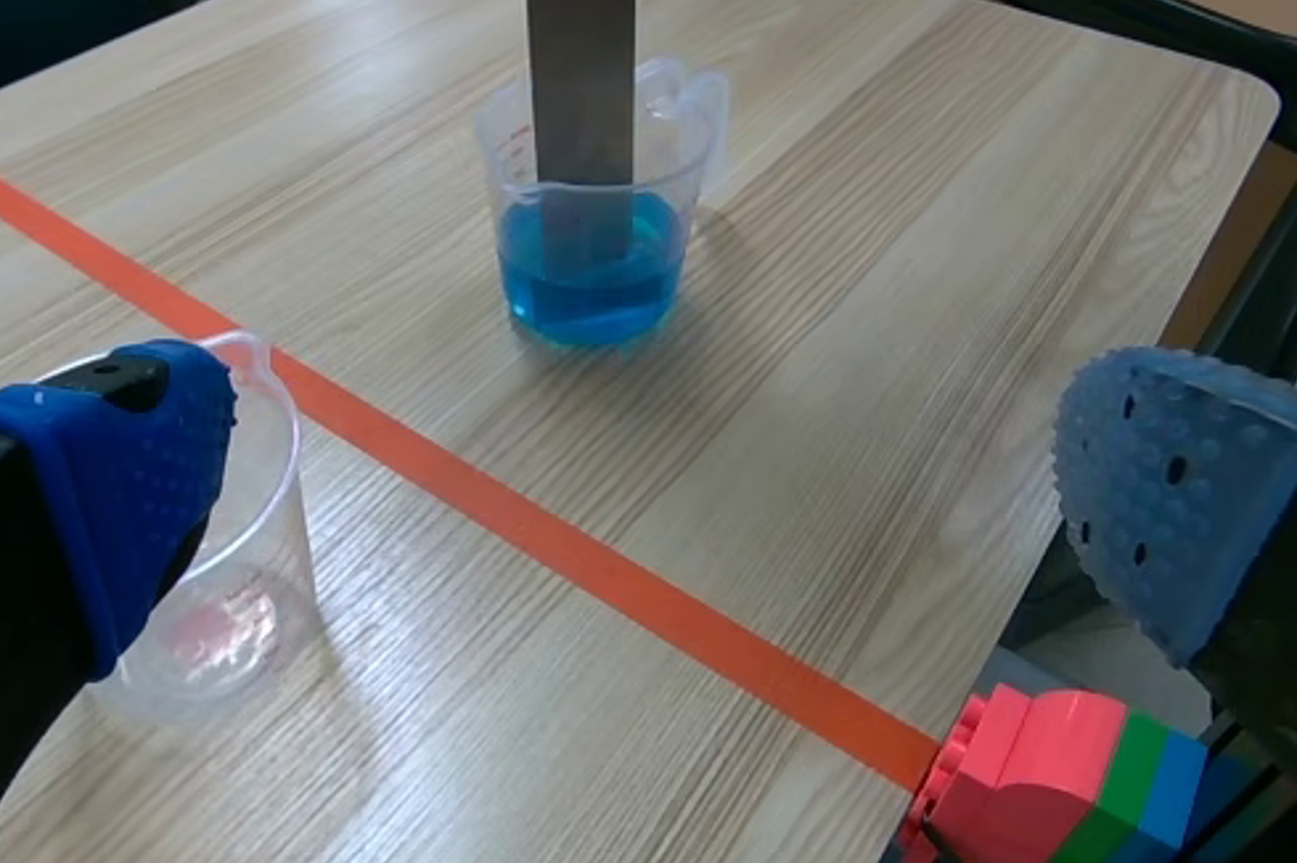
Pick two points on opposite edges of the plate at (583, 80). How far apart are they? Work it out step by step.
Real size: about 4.0 cm
Edges: (530, 68), (633, 68)
Size in pixels = 633 - 530 = 103 px
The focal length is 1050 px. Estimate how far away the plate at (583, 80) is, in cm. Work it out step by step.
Depth = focal length * real size / size in pixels = 1050 * 4.0 / 103 = 40.8 cm
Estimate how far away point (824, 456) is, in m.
0.398
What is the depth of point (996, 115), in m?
0.583
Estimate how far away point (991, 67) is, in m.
0.626
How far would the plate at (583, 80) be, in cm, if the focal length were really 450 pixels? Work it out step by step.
Depth = focal length * real size / size in pixels = 450 * 4.0 / 103 = 17.5 cm
